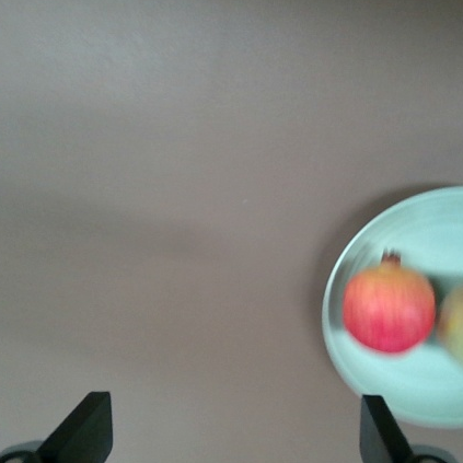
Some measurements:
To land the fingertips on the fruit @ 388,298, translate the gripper 105mm to the right, 4mm up and 164mm forward.
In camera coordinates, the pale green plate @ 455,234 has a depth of 371mm.
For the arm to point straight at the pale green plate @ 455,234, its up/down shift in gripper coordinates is 49mm up.
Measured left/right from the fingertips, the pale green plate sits 178mm to the right.
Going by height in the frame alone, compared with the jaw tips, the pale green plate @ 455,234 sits higher.
